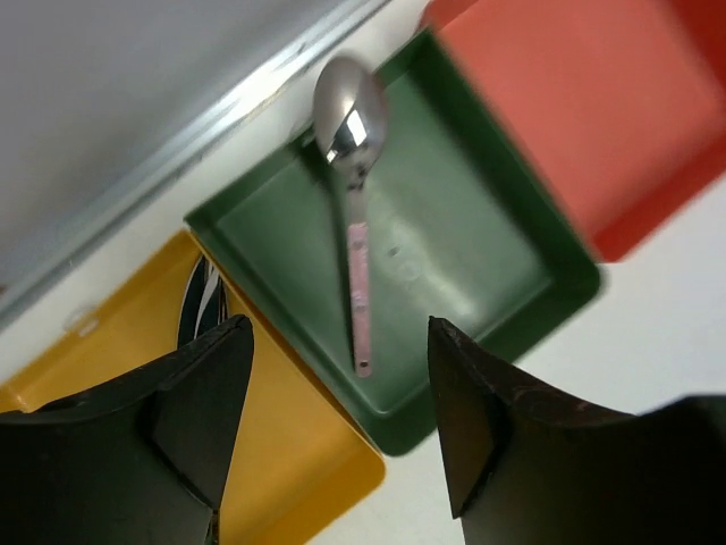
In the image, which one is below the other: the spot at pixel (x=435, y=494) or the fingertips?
The spot at pixel (x=435, y=494)

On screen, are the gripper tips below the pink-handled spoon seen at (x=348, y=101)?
Yes

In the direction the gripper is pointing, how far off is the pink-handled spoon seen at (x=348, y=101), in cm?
Around 15.4 cm

